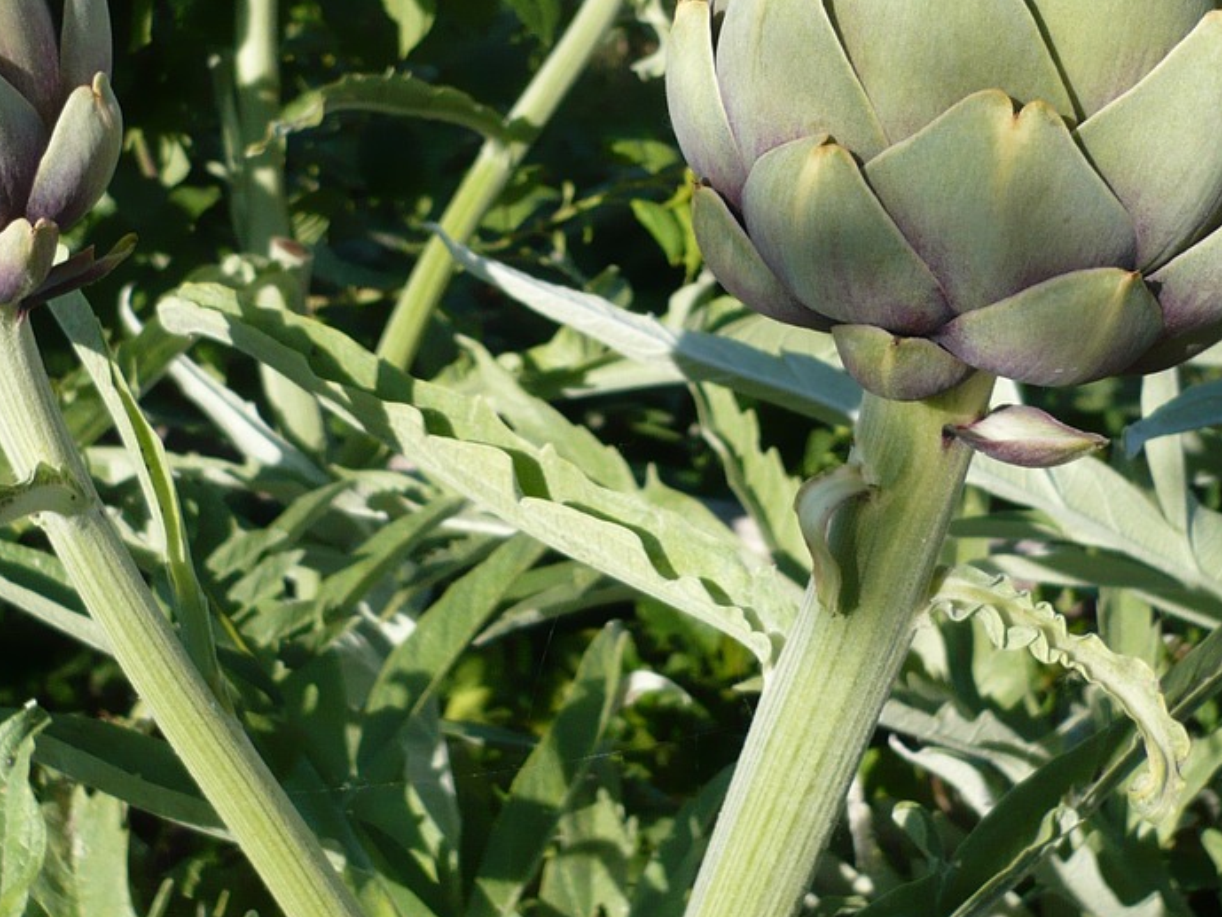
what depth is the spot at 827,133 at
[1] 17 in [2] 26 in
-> 1
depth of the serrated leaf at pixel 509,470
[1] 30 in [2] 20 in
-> 2
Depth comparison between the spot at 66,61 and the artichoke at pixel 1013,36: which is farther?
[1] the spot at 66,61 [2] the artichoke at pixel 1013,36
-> 1
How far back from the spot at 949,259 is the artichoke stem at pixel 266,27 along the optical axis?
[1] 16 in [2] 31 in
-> 1
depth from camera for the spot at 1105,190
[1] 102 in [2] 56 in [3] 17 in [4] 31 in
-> 3
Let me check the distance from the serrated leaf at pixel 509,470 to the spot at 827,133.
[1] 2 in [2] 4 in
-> 2
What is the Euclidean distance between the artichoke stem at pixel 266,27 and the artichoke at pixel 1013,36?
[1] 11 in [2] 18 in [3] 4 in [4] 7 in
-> 2
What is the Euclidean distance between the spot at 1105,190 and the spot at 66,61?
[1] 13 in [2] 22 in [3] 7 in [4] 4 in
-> 3
